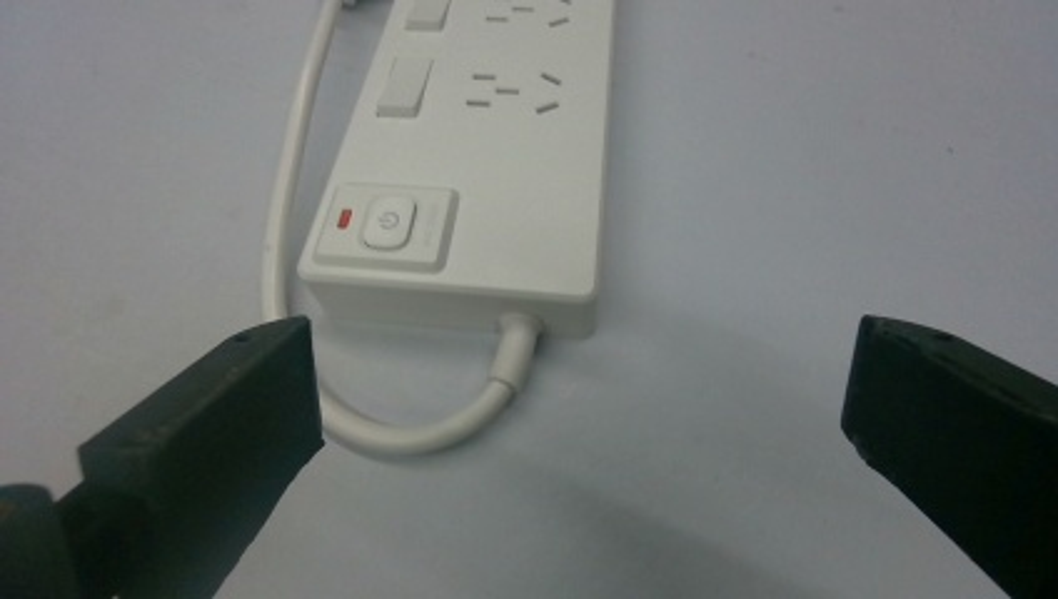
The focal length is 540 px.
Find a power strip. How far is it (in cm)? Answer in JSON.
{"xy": [452, 243], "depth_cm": 15.6}
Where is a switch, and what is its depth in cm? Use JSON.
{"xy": [410, 73], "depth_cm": 19.0}
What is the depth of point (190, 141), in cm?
21.4
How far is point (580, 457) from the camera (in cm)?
15.0
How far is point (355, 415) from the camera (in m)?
0.155
